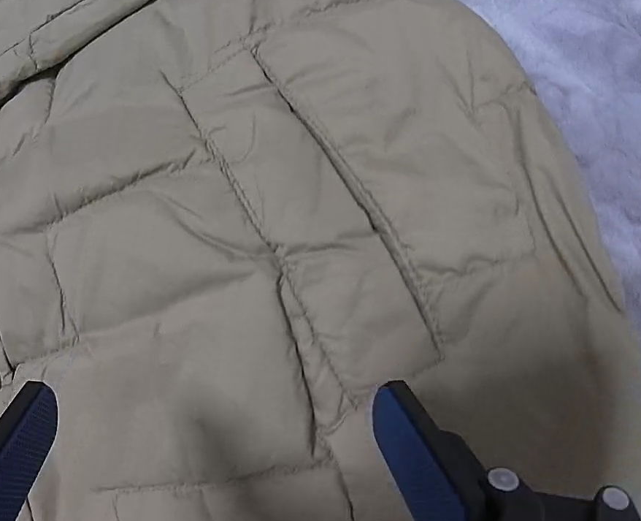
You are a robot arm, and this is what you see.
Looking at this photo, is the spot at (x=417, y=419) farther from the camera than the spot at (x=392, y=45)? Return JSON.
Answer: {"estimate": false}
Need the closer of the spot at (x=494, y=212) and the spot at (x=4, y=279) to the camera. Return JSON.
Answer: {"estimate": "spot at (x=494, y=212)"}
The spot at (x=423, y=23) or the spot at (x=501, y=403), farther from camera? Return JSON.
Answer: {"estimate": "spot at (x=423, y=23)"}
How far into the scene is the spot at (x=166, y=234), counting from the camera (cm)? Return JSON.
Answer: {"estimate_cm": 16.5}
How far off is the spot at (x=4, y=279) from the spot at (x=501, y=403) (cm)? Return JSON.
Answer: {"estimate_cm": 22.6}
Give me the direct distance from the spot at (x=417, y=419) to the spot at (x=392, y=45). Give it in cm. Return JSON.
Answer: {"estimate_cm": 14.1}
